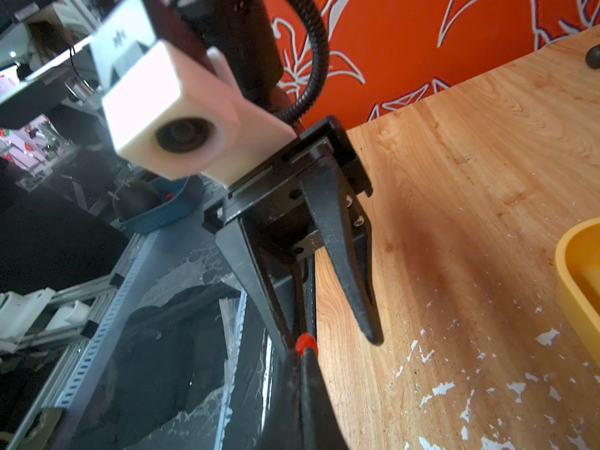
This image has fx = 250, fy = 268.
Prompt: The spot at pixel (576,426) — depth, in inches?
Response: Approximately 7.8 inches.

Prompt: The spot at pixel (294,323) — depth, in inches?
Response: Approximately 5.4 inches.

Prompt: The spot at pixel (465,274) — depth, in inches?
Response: Approximately 11.8 inches.

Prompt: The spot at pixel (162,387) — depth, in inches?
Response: Approximately 15.2 inches.

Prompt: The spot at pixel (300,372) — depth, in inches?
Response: Approximately 3.2 inches.

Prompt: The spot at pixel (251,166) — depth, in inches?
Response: Approximately 5.7 inches.

